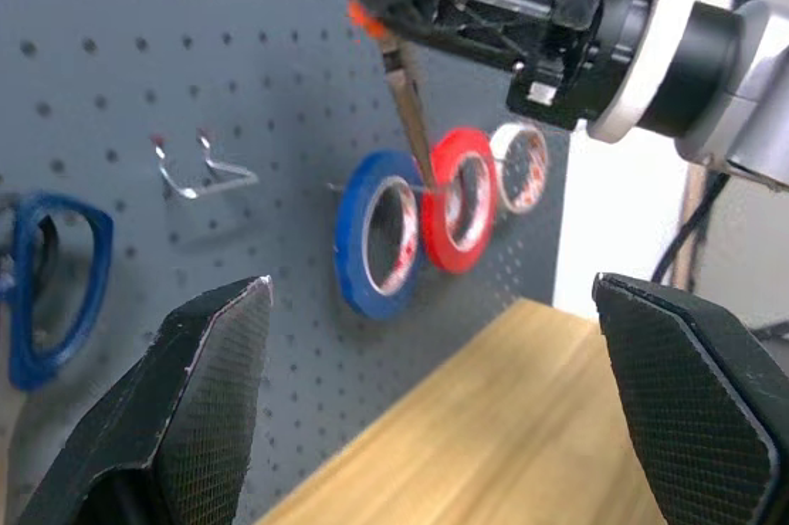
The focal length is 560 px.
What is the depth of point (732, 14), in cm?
19.3
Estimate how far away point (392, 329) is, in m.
0.502
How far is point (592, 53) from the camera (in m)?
0.188
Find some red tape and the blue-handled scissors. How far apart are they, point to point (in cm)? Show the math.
Red tape: pixel (463, 145), depth ≈ 44.6 cm
Blue-handled scissors: pixel (19, 378), depth ≈ 21.0 cm
Offset in the image plane ≈ 24.1 cm
Depth offset = 44.6 - 21.0 = 23.6 cm
Straight-line distance = sqrt(offset in the image plane^2 + depth offset^2) = sqrt(24.1^2 + 23.6^2) = 33.7 cm
